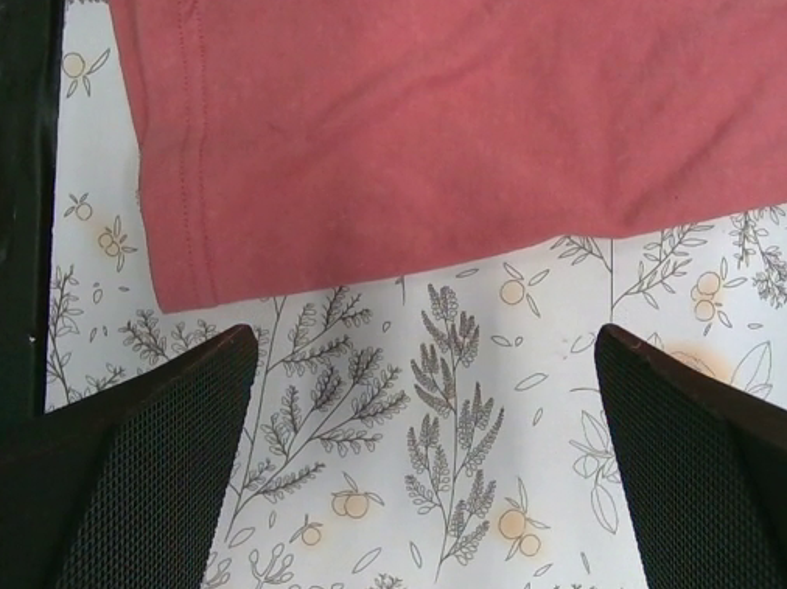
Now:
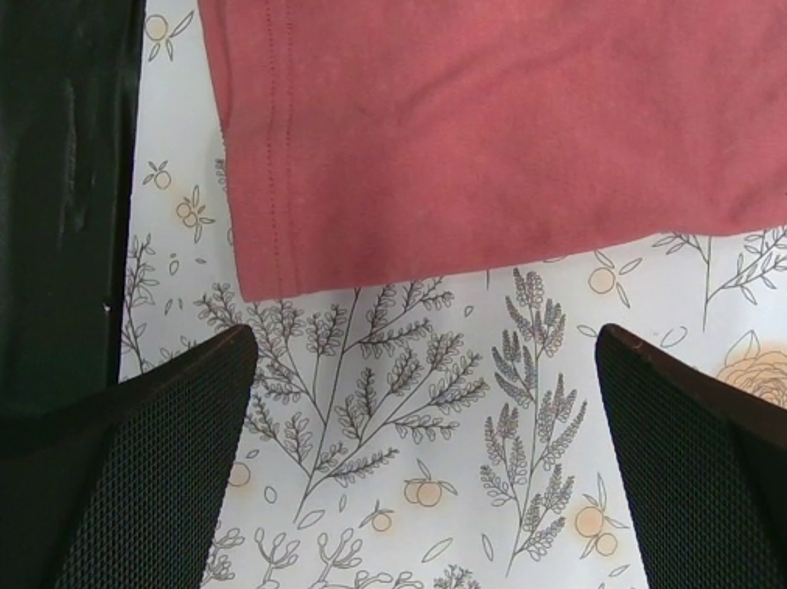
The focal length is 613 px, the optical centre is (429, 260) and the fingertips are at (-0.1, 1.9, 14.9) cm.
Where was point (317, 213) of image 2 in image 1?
[230, 226]
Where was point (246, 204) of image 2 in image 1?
[160, 218]
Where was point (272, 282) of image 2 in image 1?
[189, 293]
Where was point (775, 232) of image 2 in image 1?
[671, 240]
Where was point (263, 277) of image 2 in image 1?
[179, 288]
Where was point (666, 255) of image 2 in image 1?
[571, 266]
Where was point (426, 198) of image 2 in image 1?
[337, 209]
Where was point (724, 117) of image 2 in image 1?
[615, 127]
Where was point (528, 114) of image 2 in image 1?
[432, 127]
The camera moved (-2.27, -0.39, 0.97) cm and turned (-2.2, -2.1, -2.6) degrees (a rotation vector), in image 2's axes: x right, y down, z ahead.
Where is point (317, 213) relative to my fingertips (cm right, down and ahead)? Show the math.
Match in image 1: (230, 226)
Lens distortion: small
Corrected for the turn = (230, 226) rotated by (2.2, 2.1, 2.6) degrees = (256, 194)
Parallax in x = 256 - 317 = -61 px
Pixels from centre = 256 - 429 = -173 px
Depth = (focal length * move right - pixels from centre * move ahead) / parallax = (613 * (-2.27) - (-173) * 0.97) / (-61) = (-1391.51 - (-167.81)) / (-61) = -1223.7 / (-61) = 20.1 cm
Right of the camera = (x - centre x) * depth / focal length = (317 - 429) * 20.1 / 613 = -3.7 cm
Down from the camera = (y - centre y) * depth / focal length = (213 - 260) * 20.1 / 613 = -1.5 cm
From the fingertips = (right, down, depth) - fingertips = (-3.7, -1.5, 20.1) - (-0.1, 1.9, 14.9) = (-3.6, -3.4, 5.2) cm
Between the fingers? no
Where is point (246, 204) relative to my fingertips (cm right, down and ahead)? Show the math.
Match in image 1: (160, 218)
Lens distortion: small
Corrected for the turn = (160, 218) rotated by (2.2, 2.1, 2.6) degrees = (188, 184)
Parallax in x = 188 - 246 = -58 px
Pixels from centre = 188 - 429 = -241 px
Depth = (focal length * move right - pixels from centre * move ahead) / parallax = (613 * (-2.27) - (-241) * 0.97) / (-58) = (-1391.51 - (-233.77)) / (-58) = -1157.74 / (-58) = 20.0 cm
Right of the camera = (x - centre x) * depth / focal length = (246 - 429) * 20.0 / 613 = -6.0 cm
Down from the camera = (y - centre y) * depth / focal length = (204 - 260) * 20.0 / 613 = -1.8 cm
From the fingertips = (right, down, depth) - fingertips = (-6.0, -1.8, 20.0) - (-0.1, 1.9, 14.9) = (-5.9, -3.7, 5.1) cm
Between the fingers? no
